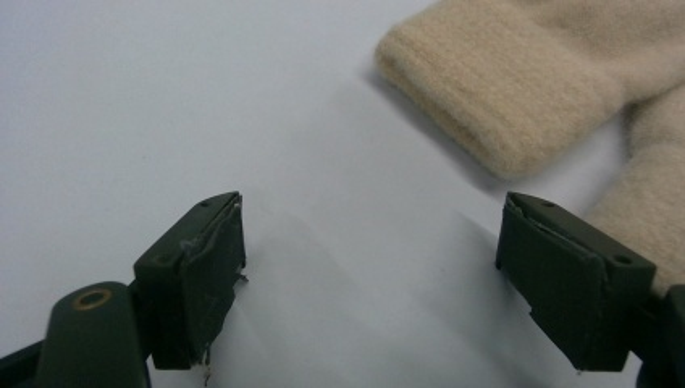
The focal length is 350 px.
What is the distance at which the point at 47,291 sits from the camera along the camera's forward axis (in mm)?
102

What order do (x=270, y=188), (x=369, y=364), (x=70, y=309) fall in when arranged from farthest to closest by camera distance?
(x=270, y=188), (x=369, y=364), (x=70, y=309)

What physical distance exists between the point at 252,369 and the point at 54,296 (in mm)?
63

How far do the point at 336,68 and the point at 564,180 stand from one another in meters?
0.09

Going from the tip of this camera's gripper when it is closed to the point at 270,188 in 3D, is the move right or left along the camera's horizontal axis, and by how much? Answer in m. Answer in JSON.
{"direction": "left", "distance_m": 0.033}

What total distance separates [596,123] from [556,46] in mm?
32

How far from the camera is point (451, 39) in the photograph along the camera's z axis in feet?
0.41

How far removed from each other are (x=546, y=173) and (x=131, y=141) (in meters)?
0.15

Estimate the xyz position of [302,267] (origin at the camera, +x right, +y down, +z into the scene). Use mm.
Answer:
(-11, 22, 104)

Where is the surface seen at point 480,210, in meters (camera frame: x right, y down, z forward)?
(0.045, 0.005, 0.112)

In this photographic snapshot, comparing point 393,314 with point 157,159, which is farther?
point 157,159

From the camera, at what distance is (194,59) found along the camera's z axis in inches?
5.81

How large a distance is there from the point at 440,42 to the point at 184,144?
0.323ft

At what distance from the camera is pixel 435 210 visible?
0.370 feet

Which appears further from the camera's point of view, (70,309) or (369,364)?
(369,364)

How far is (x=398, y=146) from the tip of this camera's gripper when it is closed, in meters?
0.03

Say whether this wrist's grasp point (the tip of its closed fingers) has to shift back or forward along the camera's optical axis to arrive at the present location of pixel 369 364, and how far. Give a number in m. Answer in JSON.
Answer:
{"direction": "back", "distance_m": 0.020}

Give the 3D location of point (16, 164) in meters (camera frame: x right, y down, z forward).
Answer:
(-0.115, -0.011, 0.123)

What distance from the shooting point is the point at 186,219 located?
0.08 meters

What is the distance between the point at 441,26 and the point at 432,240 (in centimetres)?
7.9

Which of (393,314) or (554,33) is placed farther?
(554,33)

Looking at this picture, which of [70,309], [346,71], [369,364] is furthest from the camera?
[346,71]

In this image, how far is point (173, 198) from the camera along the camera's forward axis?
11.6cm

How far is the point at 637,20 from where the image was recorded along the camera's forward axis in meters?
0.13

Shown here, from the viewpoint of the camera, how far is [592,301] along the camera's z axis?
0.06 m

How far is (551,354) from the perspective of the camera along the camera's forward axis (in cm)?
9.3

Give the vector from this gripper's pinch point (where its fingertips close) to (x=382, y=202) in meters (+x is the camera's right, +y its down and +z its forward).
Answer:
(0.004, -0.006, 0.002)
